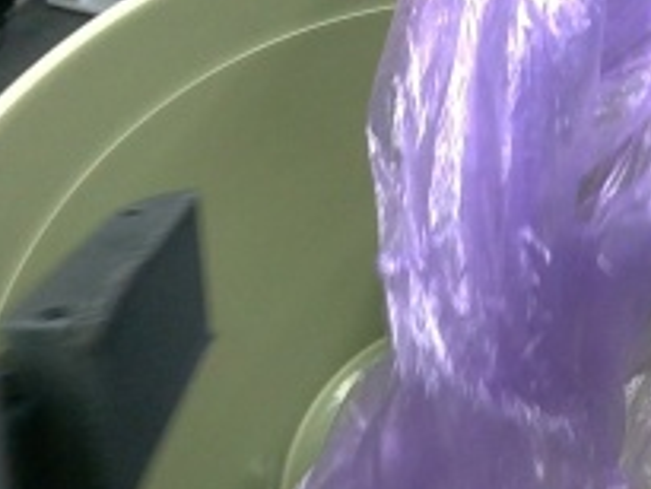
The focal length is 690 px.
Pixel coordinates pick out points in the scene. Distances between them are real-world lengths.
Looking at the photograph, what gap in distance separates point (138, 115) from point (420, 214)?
13.4 cm

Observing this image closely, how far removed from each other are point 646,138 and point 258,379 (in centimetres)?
20.7

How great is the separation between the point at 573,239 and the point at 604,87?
0.071 ft

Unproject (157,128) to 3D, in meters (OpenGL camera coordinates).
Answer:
(-0.051, 0.036, -0.217)

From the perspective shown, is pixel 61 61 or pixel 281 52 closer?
pixel 61 61

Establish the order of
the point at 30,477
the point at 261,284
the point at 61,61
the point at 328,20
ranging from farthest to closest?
the point at 261,284 → the point at 328,20 → the point at 61,61 → the point at 30,477

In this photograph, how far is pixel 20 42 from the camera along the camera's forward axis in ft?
6.53

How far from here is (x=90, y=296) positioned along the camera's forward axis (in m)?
0.08

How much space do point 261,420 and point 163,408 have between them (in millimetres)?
193

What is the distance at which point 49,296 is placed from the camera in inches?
3.06

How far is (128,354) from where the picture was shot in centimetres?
7.9

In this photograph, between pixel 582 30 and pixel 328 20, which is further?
pixel 328 20

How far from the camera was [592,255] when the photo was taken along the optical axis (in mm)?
91

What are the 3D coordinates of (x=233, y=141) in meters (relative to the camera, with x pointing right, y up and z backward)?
(-0.030, 0.034, -0.230)

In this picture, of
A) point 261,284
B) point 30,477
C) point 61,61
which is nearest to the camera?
point 30,477

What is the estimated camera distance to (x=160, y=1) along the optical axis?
0.659 ft

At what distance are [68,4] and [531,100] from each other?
2.15 m

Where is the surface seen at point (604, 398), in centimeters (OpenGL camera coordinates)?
(3.9, -2.1, -9.3)

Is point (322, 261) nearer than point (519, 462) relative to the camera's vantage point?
No

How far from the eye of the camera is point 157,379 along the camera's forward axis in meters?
0.09

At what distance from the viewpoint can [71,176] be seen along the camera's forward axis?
20.3cm

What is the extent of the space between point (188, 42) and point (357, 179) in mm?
77

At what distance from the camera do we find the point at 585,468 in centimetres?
9.1
